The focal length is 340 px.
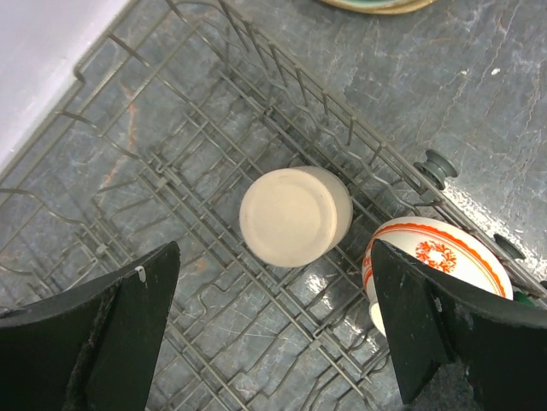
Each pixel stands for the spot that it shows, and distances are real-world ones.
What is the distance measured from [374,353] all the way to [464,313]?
0.932 feet

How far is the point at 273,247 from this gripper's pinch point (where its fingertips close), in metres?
0.056

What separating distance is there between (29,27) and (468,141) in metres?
0.461

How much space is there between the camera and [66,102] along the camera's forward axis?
16.05 inches

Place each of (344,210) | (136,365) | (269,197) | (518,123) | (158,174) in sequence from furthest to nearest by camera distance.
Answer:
1. (158,174)
2. (518,123)
3. (344,210)
4. (269,197)
5. (136,365)

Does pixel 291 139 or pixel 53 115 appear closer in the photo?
pixel 291 139

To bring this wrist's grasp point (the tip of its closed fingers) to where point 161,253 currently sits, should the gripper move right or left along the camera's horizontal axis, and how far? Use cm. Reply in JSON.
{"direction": "left", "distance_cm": 4.3}

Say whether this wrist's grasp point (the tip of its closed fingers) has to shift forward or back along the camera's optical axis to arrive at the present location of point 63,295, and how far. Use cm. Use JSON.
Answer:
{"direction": "back", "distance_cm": 6.0}

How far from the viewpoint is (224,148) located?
1.184 feet

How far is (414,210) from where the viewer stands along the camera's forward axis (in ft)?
1.046

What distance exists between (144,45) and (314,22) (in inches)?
7.71

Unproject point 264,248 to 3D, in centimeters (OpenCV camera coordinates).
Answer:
(-0.8, 2.6, 20.6)

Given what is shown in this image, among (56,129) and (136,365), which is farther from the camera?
(56,129)

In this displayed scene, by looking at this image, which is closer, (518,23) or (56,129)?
(518,23)

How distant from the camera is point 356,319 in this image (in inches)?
13.03

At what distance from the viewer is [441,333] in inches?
3.36

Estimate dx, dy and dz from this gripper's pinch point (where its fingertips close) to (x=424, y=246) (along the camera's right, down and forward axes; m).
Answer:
(0.105, 0.009, 0.086)

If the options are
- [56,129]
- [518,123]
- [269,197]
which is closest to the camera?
[269,197]

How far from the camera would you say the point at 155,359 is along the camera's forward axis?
122 mm

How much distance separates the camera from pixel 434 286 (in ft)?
0.303

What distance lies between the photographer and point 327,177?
25.7cm

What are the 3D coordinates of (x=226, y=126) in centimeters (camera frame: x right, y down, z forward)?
(-5.6, -8.7, 36.2)

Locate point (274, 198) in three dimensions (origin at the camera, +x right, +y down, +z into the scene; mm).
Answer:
(-2, -5, 205)

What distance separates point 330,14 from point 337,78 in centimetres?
6.9

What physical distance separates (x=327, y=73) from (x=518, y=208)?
22.4 cm

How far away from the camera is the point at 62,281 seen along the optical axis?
15.30 inches

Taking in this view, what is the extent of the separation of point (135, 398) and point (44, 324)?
5.5 cm
